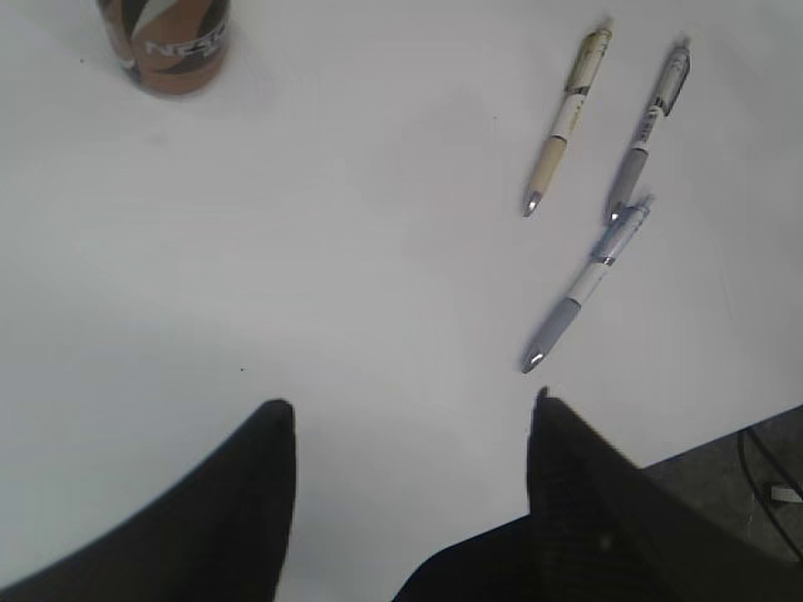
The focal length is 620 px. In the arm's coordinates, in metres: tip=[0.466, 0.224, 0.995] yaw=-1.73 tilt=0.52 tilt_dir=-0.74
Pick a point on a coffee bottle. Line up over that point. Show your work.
Coffee bottle: at (168, 45)
Where the gripper would land: (280, 361)
Gap right in the picture ≈ -0.058 m
Gap up in the picture ≈ 0.144 m
Picture right, in the arm's axes = (cos(yaw), sin(yaw)) = (cos(-1.73), sin(-1.73)) = (-0.159, -0.987)
Picture up, in the arm's axes = (-sin(yaw), cos(yaw)) = (0.987, -0.159)
Move = gap right × picture right + gap up × picture up = -0.058 × (-0.159, -0.987) + 0.144 × (0.987, -0.159) = (0.151, 0.034) m
Target = tip + move = (0.466, 0.224) + (0.151, 0.034) = (0.617, 0.258) m
Length of the move = √(0.151² + 0.034²) = 0.155 m
Already lined up (within 0.02 m)? 0.155 ≥ 0.02, so no
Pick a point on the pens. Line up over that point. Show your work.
Pens: at (587, 284)
Where the gripper would land: (280, 361)
Gap right in the picture ≈ 0.196 m
Gap up in the picture ≈ 0.048 m
Picture right, in the arm's axes = (cos(yaw), sin(yaw)) = (cos(-1.73), sin(-1.73)) = (-0.159, -0.987)
Picture up, in the arm's axes = (-sin(yaw), cos(yaw)) = (0.987, -0.159)
Move = gap right × picture right + gap up × picture up = 0.196 × (-0.159, -0.987) + 0.048 × (0.987, -0.159) = (0.016, -0.201) m
Target = tip + move = (0.466, 0.224) + (0.016, -0.201) = (0.482, 0.023) m
Length of the move = √(0.016² + (-0.201)²) = 0.202 m
Already lined up (within 0.02 m)? 0.202 ≥ 0.02, so no
